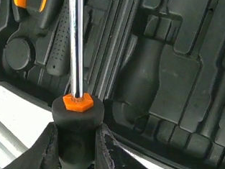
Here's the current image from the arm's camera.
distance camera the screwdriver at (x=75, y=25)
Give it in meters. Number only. 0.113
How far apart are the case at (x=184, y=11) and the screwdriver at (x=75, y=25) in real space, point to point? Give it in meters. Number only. 0.133
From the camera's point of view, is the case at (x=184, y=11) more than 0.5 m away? No
